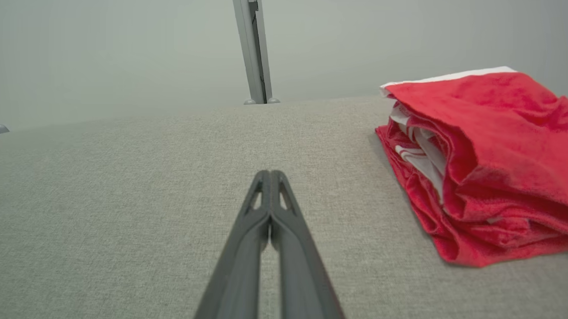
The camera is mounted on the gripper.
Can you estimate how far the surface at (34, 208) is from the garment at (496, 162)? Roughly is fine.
They're about 418mm apart.
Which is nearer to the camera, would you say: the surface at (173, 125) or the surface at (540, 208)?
The surface at (540, 208) is closer.
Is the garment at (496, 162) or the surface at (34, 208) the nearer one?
The garment at (496, 162), by the look of it.
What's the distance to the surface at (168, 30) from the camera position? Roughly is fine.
Estimated at 616mm.
